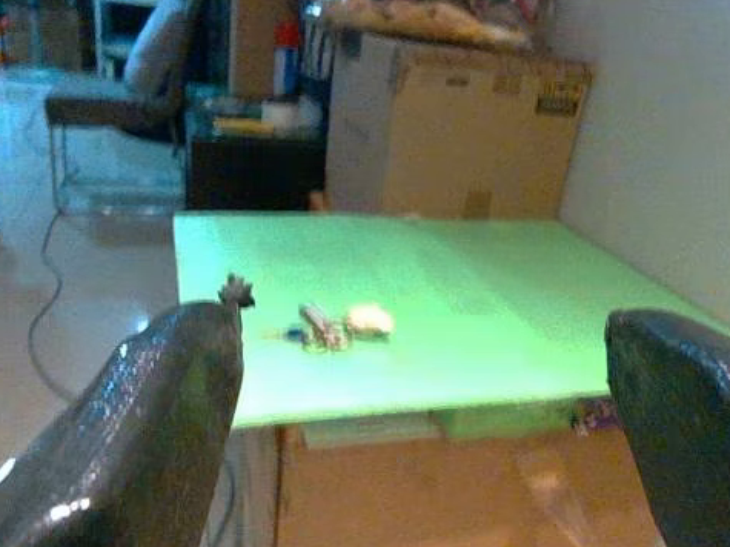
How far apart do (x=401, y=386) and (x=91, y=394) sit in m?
0.466

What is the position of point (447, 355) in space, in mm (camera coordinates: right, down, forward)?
(77, 77, 581)

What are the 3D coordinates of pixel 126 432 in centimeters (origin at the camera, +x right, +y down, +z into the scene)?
(-2.4, 1.6, 6.5)

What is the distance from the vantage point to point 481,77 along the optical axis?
896mm

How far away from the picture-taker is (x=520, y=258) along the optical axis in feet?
2.781

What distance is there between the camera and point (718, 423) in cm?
7.0

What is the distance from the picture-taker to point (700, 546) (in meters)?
0.075

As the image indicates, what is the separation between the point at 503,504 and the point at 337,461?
205 millimetres

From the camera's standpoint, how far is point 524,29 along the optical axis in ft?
3.258

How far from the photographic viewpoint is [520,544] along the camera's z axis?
0.712 m

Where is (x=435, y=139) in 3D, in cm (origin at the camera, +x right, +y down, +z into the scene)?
(10.4, -19.7, 91.3)

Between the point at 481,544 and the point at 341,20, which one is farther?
the point at 341,20

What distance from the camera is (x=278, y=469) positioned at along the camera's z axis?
0.582 meters

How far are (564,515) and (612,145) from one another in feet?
1.738

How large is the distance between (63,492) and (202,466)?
0.025m

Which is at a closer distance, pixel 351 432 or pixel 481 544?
pixel 351 432

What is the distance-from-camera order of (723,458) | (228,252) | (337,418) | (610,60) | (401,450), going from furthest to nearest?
(610,60)
(228,252)
(401,450)
(337,418)
(723,458)

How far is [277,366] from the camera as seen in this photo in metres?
0.531

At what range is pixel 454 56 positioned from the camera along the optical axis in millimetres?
873

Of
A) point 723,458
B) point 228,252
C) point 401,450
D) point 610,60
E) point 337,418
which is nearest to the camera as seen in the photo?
point 723,458

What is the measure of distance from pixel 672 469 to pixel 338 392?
0.434m

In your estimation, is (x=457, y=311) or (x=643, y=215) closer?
(x=457, y=311)

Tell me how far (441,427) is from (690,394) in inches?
19.97
